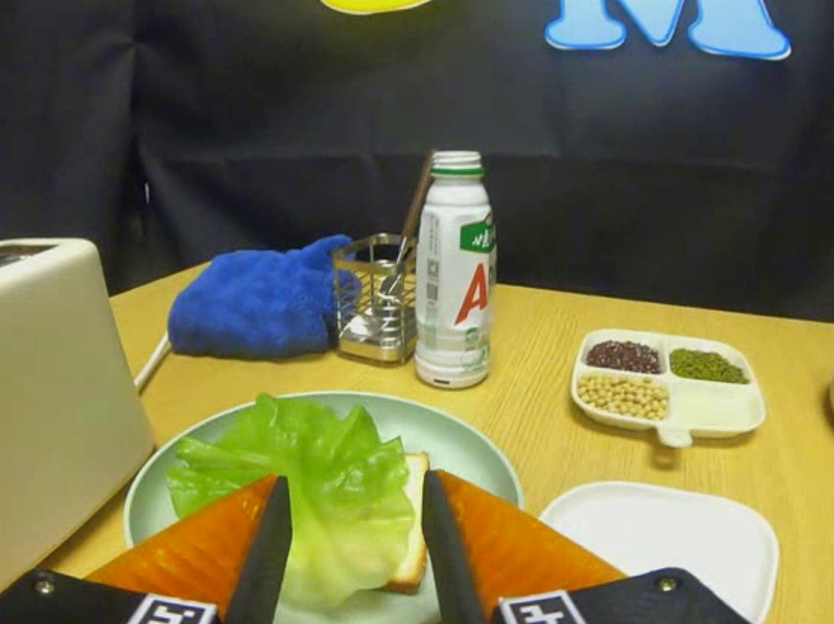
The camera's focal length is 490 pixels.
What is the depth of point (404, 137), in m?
0.728
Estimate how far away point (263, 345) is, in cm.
44.2
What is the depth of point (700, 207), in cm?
54.2
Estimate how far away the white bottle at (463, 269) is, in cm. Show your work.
Real span ≈ 5.9 cm
Edge pixels: (417, 269), (495, 269)
Span in the image = 495 - 417 = 78 px
Depth = focal length · real span / span in the image = 490 · 5.9 / 78 = 37.1 cm
